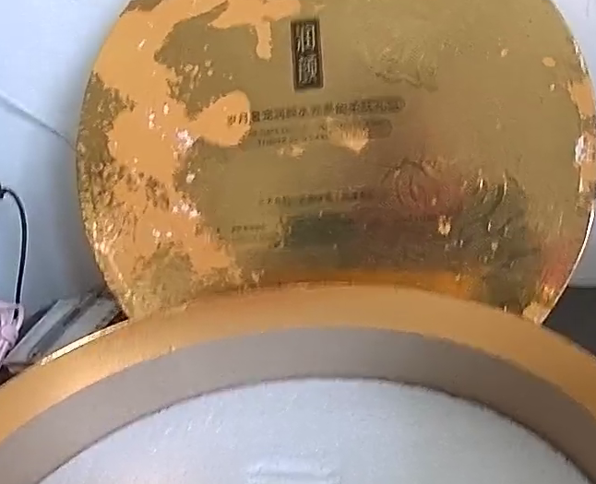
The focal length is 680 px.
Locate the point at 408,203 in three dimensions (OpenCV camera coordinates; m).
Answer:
(0.069, -0.026, 0.435)

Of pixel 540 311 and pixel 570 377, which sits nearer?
pixel 570 377

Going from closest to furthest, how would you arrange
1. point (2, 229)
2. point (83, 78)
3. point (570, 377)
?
point (570, 377), point (83, 78), point (2, 229)

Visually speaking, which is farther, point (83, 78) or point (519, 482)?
point (83, 78)

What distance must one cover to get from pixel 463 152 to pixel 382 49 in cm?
8.5

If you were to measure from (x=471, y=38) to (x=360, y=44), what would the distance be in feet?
0.233

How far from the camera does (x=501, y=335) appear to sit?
0.358 metres

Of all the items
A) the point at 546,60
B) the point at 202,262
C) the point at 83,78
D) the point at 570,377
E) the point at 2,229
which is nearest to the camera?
the point at 570,377

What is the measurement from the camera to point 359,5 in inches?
17.14

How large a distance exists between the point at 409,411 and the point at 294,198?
159 mm

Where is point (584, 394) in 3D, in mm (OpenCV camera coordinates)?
(139, 70, 307)

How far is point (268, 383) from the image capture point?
17.25 inches

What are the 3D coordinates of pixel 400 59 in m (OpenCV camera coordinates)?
(0.064, -0.119, 0.430)

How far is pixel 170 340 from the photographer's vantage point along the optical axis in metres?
0.423

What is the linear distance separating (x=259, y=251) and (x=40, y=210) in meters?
0.281

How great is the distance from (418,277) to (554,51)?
172mm

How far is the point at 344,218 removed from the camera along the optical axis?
44.7 centimetres

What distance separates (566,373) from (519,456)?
0.053 m

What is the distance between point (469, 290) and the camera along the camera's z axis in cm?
42.8

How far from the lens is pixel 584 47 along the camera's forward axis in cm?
47.6

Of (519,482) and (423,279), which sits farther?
(423,279)

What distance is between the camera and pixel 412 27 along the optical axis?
42.6 centimetres

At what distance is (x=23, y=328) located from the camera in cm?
63.3
